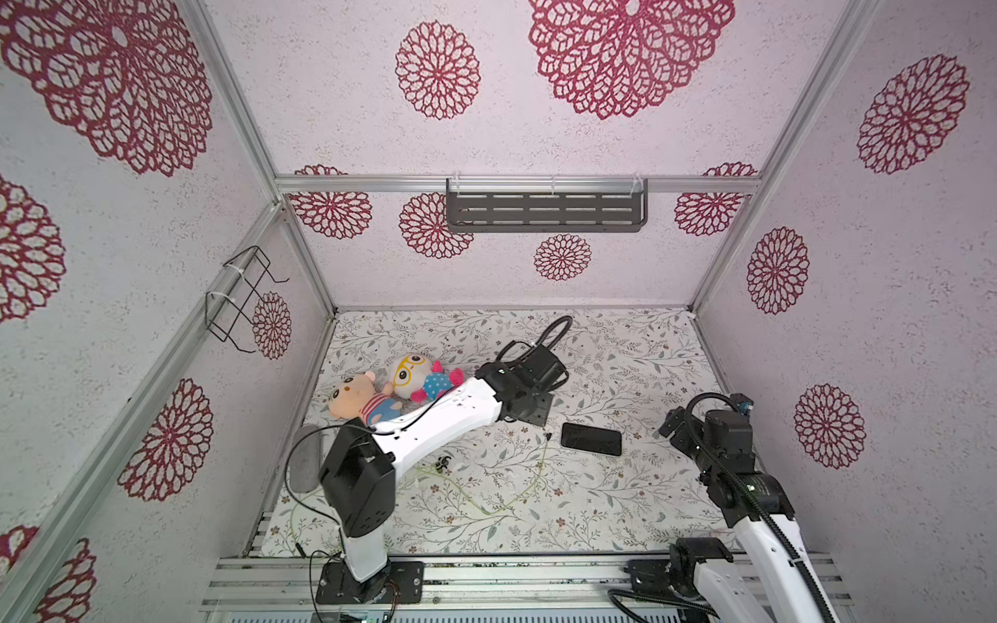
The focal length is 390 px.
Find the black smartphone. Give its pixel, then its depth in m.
(570, 433), 0.966 m
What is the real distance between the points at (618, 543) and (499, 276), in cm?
77.9
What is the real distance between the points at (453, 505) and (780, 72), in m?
1.133
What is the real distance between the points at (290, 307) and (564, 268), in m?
0.788
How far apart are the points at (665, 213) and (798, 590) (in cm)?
87.5
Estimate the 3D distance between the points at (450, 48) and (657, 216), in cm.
64.1
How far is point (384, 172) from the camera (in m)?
0.935
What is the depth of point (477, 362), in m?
1.108
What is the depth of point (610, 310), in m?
1.234
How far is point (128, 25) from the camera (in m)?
0.586
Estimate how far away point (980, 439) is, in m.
0.545
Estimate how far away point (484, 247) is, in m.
1.117
